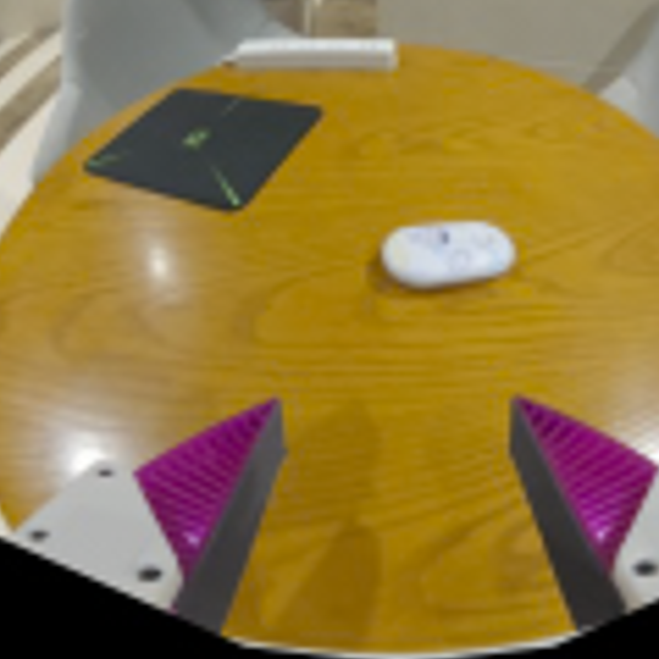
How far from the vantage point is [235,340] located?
0.367m

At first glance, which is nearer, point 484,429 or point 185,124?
point 484,429

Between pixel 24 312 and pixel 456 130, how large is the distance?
50.3 centimetres

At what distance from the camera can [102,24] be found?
93.8 cm

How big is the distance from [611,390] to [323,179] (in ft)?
1.083

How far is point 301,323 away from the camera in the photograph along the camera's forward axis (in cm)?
37.2

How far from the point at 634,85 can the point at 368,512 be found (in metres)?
1.046

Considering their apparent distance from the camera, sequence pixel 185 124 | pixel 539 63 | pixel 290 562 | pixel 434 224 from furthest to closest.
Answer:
pixel 539 63 > pixel 185 124 > pixel 434 224 > pixel 290 562

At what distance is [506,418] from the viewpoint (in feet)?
1.014

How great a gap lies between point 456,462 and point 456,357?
0.264ft

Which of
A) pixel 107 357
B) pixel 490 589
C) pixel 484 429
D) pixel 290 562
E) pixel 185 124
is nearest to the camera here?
pixel 490 589

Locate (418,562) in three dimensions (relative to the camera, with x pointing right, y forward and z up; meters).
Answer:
(0.047, 0.264, -0.143)

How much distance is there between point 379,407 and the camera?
326 mm

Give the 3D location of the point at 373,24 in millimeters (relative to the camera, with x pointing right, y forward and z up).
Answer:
(251, 2788, 2026)

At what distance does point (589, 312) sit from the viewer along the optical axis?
0.346 metres

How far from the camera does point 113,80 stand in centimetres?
101.9

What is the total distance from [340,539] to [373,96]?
1.664ft

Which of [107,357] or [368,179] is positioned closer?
[107,357]

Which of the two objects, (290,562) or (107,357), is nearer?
(290,562)

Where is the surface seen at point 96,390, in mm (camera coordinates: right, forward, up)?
(-183, 348, -56)

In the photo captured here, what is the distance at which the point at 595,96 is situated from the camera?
1.779ft

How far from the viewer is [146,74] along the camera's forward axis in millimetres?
1053

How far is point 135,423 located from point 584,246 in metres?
0.399
